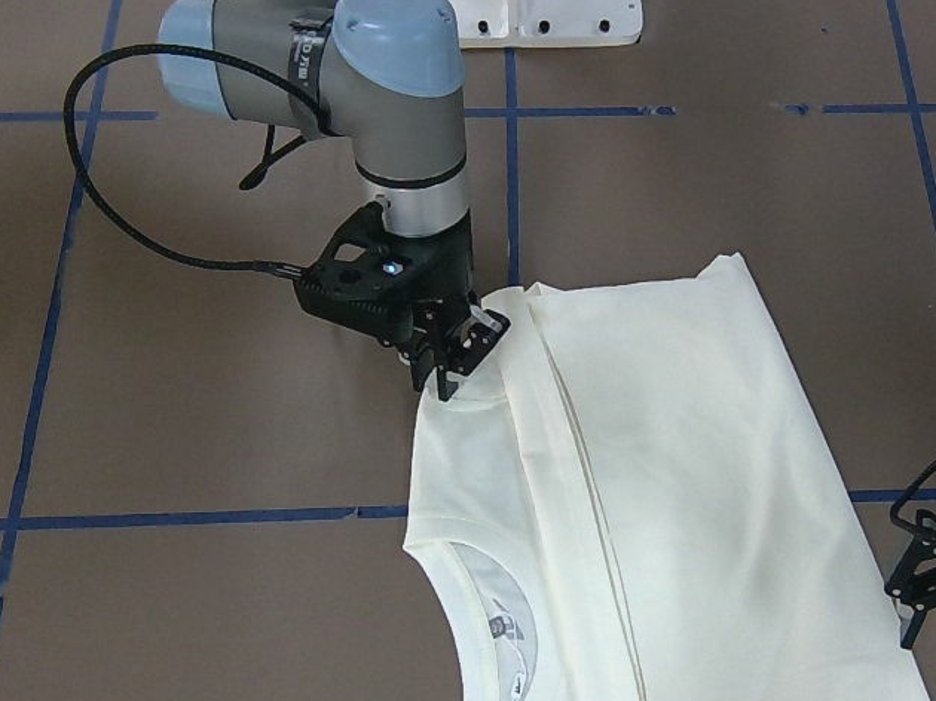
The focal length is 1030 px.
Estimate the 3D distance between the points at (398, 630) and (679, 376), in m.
0.309
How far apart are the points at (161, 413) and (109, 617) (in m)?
0.167
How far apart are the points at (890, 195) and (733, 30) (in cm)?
24.5
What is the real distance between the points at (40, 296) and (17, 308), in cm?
2.2
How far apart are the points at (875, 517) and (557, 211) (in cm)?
39.5
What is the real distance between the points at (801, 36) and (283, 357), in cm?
61.4
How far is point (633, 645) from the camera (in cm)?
78.3
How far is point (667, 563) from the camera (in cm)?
81.0
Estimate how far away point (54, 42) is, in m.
1.010
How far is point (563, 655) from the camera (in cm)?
77.9
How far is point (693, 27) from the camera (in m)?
1.061
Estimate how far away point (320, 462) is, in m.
0.845
